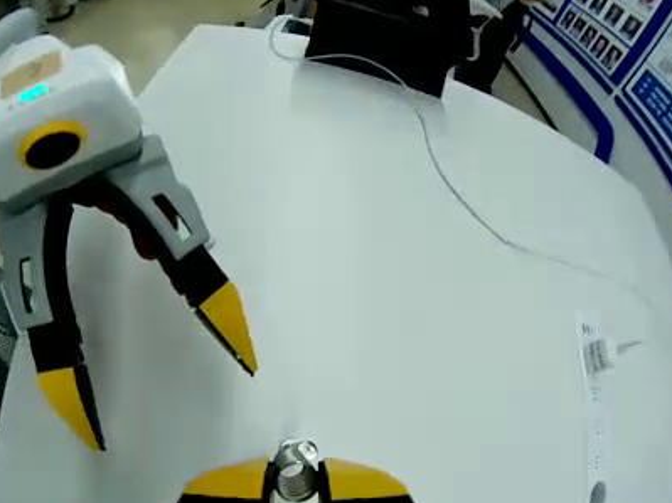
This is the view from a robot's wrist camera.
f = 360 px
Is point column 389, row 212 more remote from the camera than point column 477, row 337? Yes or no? yes
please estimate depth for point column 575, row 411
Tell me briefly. The scene depth at point column 575, row 411 is 29.9 cm.
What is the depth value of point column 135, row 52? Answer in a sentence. From the viewpoint of this photo, point column 135, row 52 is 164.6 cm away.
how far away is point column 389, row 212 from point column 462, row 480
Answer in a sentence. The straight-line distance between point column 462, row 480 and point column 389, row 212 is 26.0 cm.
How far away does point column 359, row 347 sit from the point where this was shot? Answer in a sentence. Judging by eye, point column 359, row 347 is 27.3 cm from the camera.
